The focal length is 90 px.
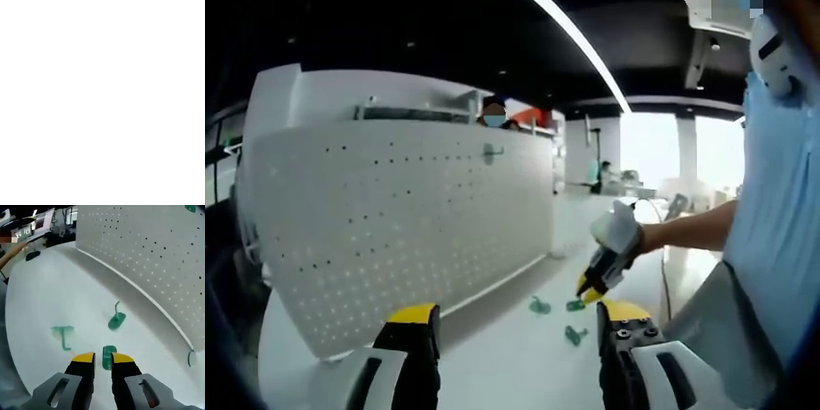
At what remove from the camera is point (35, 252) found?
1.114 ft

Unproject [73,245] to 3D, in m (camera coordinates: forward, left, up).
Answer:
(0.460, 0.184, 0.401)

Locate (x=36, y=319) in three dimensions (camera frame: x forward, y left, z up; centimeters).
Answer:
(16.1, 14.8, -2.5)

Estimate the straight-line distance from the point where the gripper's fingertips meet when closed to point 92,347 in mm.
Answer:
39

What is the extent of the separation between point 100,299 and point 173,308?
19.8 cm

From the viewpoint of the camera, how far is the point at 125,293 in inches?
9.52

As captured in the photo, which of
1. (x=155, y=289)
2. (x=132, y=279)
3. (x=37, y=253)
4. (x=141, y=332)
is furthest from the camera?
(x=37, y=253)

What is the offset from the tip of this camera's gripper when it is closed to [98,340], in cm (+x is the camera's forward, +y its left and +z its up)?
(3.2, 1.9, -0.1)

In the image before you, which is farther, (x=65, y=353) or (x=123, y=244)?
(x=123, y=244)

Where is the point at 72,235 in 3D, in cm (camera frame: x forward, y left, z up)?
(191.8, 87.4, 210.2)

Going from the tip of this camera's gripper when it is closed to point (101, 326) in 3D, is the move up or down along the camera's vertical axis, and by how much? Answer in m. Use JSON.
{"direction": "up", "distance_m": 0.021}

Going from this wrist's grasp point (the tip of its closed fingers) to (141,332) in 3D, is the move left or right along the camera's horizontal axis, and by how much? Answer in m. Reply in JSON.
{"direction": "right", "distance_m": 0.073}

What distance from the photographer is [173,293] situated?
6.78 inches

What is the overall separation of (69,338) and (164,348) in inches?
8.30

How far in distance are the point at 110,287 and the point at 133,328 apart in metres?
0.129

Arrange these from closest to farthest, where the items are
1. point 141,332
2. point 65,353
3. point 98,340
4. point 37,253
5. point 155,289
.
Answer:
1. point 65,353
2. point 98,340
3. point 141,332
4. point 155,289
5. point 37,253

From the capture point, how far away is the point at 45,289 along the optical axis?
214 mm

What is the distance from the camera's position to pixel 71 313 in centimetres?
18.3

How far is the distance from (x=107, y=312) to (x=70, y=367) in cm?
14.5

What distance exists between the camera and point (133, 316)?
0.201 m

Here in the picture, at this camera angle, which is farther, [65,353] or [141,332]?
[141,332]

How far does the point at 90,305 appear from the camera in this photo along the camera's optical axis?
0.202 m

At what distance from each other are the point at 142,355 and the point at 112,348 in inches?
2.66

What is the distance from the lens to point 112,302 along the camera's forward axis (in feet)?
0.708

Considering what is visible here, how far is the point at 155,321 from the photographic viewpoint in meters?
0.201

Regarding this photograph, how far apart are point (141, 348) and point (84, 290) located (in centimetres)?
19.2

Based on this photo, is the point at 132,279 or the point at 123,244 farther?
the point at 132,279
